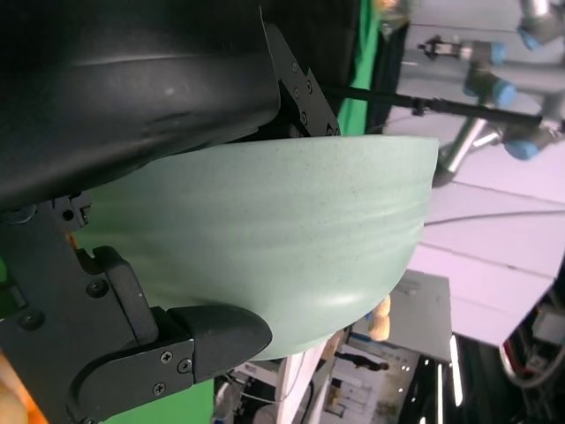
[request] Could you figure out which of pixel x=473, y=300 and pixel x=311, y=41 is farther away?
(1) pixel x=311, y=41 (2) pixel x=473, y=300
[reply] 2
[request] i need the depth for pixel x=359, y=410
(1) 10.5 feet (2) 18.4 feet
[reply] 2
[request] If I'm looking through this camera, how far away is pixel x=496, y=188?
(1) 1.3 feet (2) 5.9 feet (3) 12.4 feet (4) 2.8 feet
[reply] 2
[request] From the camera's point of view, which is nearer: pixel x=83, y=49 or pixel x=546, y=385?
(1) pixel x=546, y=385 (2) pixel x=83, y=49
[reply] 2
[request] What depth would a depth sensor at the camera report for pixel x=451, y=236?
(1) 4.1 feet (2) 6.4 feet
[reply] 2
[request] how far pixel x=83, y=49 from pixel x=451, y=236
(1) 7.0 feet (2) 14.6 feet
[reply] 1
